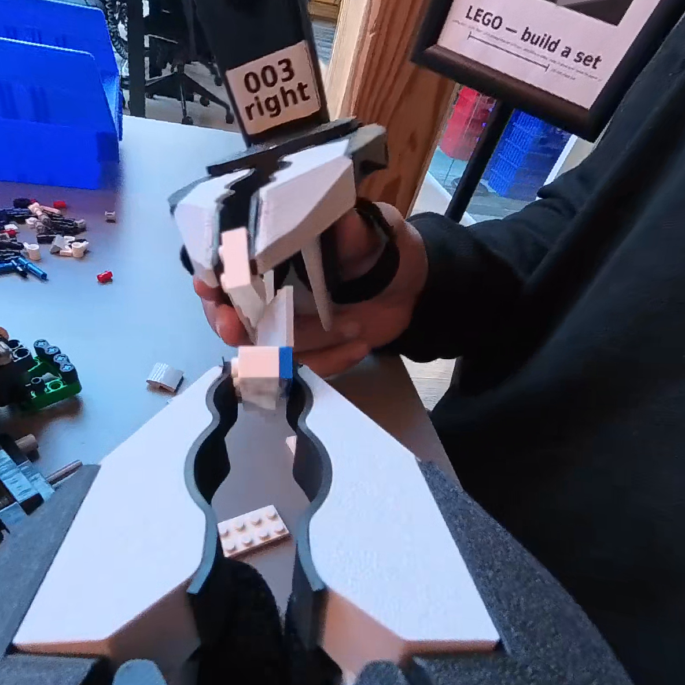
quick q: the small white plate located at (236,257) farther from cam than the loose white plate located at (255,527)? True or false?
false
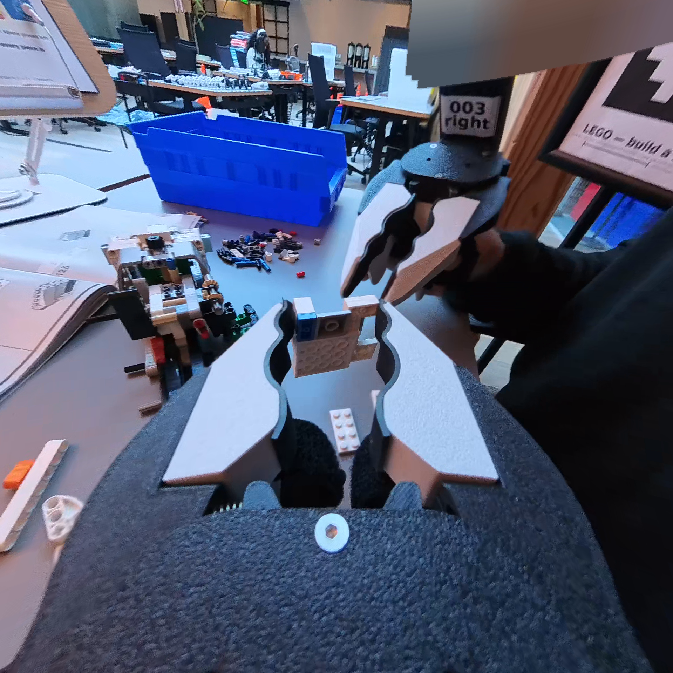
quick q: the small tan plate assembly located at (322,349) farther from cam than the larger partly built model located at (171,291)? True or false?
false
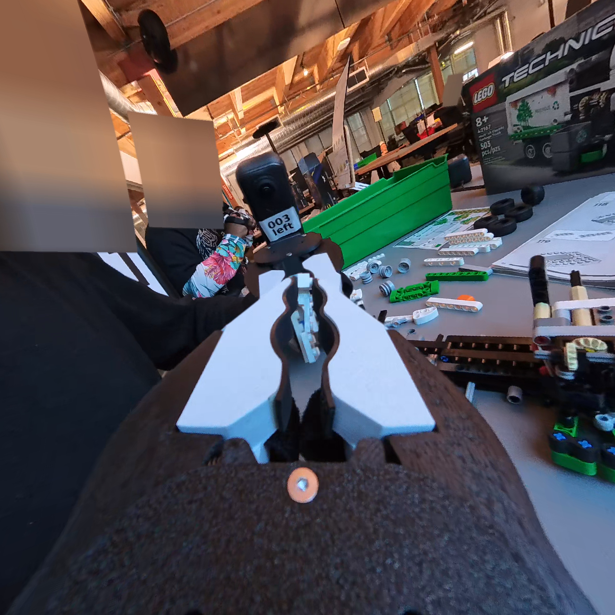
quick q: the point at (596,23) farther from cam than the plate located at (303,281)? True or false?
true
